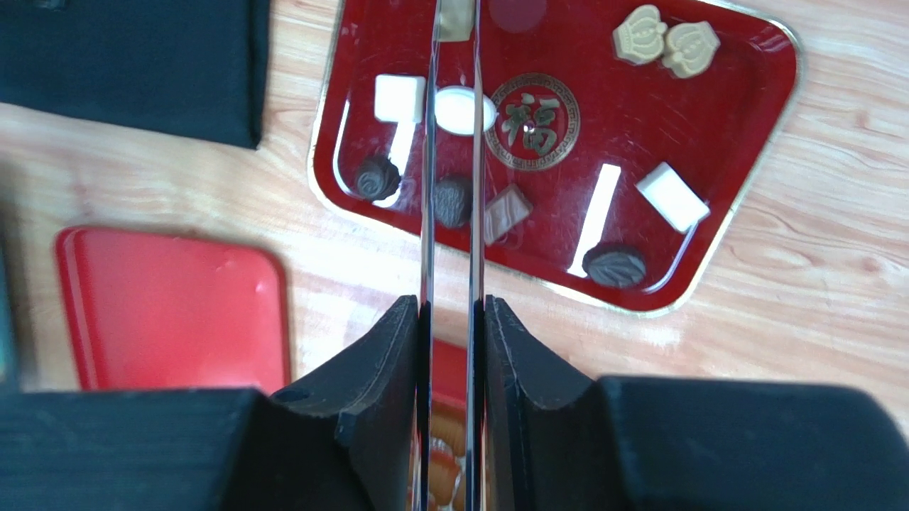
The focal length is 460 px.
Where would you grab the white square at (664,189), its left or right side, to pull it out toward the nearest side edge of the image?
Right.
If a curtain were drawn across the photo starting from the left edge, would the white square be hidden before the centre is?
No.
